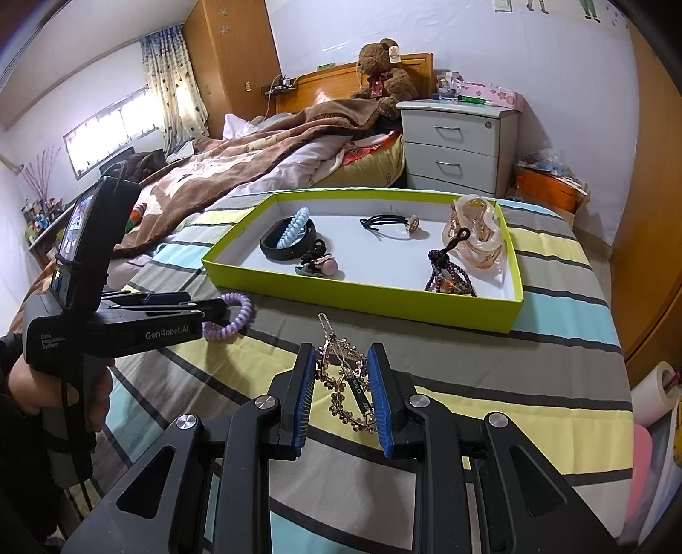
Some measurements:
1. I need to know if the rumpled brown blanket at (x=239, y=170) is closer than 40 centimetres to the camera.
No
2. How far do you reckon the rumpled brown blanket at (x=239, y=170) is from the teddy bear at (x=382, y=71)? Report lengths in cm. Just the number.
79.1
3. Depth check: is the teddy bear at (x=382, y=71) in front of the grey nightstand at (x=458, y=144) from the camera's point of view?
No
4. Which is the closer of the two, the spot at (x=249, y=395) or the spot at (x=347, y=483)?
spot at (x=347, y=483)
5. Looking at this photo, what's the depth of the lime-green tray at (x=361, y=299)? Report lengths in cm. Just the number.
18.4
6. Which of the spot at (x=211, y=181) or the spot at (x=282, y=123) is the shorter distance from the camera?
spot at (x=211, y=181)
